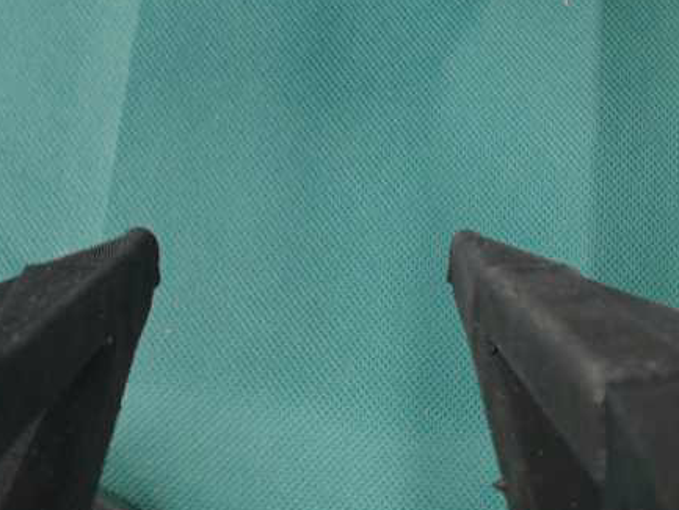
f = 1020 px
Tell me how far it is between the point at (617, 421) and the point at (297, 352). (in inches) 6.1 inches
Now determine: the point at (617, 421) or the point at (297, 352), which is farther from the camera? The point at (297, 352)
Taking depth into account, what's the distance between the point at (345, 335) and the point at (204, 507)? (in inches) 2.0 inches
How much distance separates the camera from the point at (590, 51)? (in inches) 10.2 inches
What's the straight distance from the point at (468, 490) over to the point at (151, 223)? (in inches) 3.8 inches
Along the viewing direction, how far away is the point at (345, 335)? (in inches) 9.5 inches
